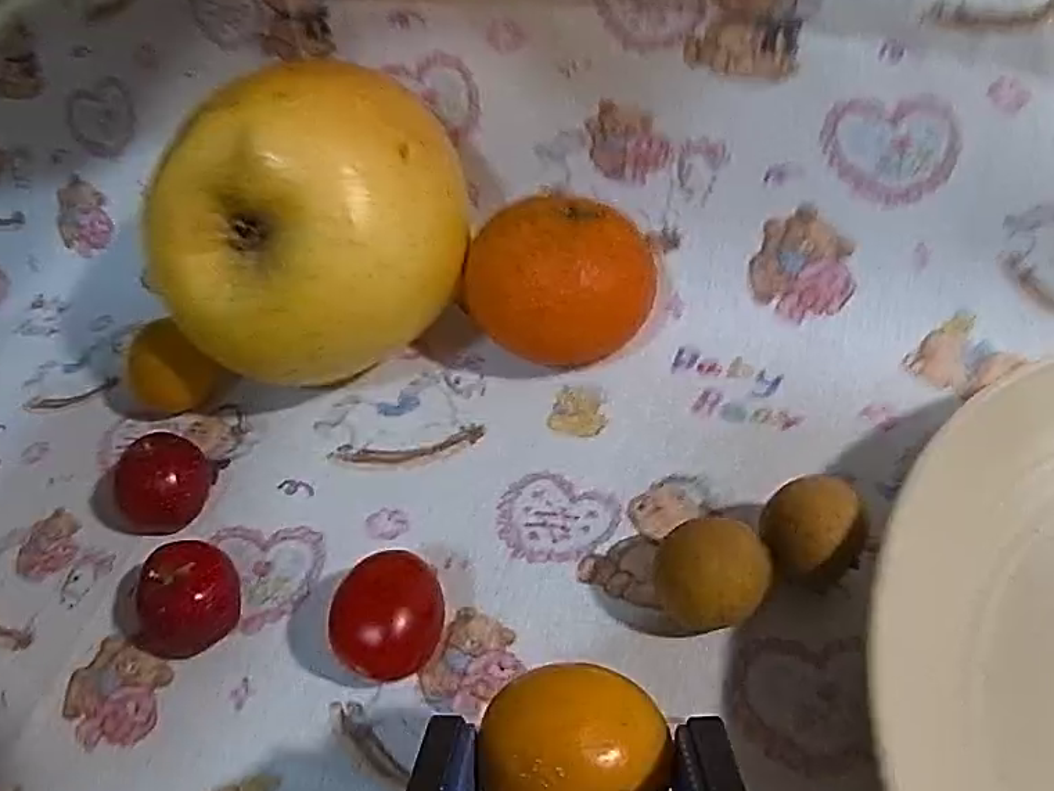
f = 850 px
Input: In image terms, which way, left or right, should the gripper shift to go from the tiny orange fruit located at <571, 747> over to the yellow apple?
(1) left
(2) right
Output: (1) left
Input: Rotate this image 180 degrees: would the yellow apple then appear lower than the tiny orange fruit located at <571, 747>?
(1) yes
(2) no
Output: (1) yes
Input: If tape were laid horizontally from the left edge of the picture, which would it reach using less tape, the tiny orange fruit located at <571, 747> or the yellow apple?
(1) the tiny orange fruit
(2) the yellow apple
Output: (2) the yellow apple
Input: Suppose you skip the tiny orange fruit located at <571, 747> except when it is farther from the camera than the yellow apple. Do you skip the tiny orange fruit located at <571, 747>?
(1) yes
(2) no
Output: (1) yes
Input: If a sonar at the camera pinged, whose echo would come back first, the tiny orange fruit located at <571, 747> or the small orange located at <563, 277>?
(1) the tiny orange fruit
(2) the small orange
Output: (1) the tiny orange fruit
